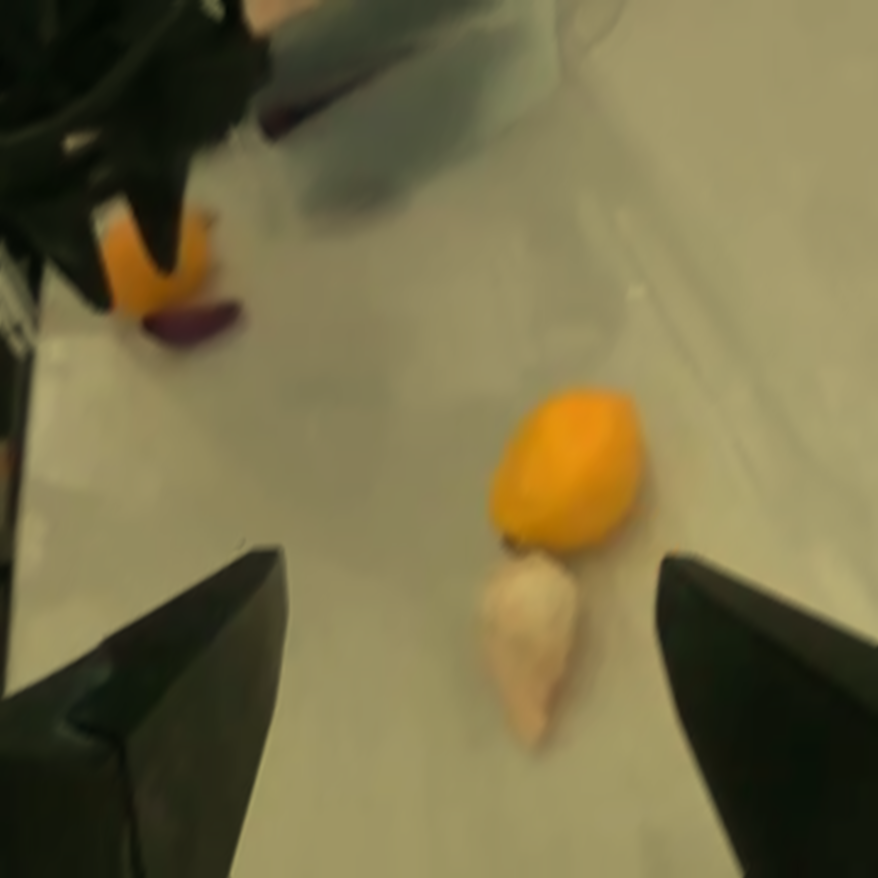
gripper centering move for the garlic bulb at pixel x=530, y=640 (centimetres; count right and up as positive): (+3.1, -9.9)
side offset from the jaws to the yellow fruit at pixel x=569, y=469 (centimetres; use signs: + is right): +4.7
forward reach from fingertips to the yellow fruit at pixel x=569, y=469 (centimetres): 16.3
